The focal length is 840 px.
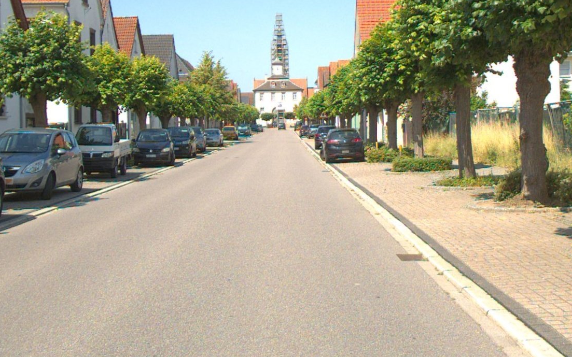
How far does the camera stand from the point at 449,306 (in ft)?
24.3

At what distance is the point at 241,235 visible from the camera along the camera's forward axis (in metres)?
12.1

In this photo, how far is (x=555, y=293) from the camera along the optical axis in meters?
7.54

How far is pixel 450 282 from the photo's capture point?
339 inches

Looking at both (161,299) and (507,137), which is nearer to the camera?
(161,299)

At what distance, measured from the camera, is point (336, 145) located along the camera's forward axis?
3634 centimetres

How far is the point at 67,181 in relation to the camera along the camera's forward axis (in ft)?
68.1

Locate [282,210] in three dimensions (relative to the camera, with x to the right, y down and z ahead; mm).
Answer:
(-57, 561, 15738)

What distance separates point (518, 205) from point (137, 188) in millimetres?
12240

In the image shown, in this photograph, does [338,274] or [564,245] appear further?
[564,245]

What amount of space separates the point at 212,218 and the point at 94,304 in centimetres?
694

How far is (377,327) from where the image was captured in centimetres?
661

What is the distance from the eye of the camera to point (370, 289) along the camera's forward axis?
26.9ft

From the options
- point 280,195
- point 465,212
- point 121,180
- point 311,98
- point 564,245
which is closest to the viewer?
point 564,245

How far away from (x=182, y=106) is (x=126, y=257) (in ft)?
136

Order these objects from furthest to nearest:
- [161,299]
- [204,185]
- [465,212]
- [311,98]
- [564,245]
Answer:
[311,98], [204,185], [465,212], [564,245], [161,299]

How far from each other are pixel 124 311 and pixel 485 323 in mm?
2984

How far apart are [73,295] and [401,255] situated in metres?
4.12

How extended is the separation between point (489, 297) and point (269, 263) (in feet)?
9.55

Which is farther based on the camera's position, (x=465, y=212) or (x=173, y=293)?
(x=465, y=212)

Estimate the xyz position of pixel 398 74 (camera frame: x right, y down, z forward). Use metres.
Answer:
(3.60, -3.19, 26.70)

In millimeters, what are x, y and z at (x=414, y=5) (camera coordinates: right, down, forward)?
(2825, -3635, 18269)

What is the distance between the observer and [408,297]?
7795 mm
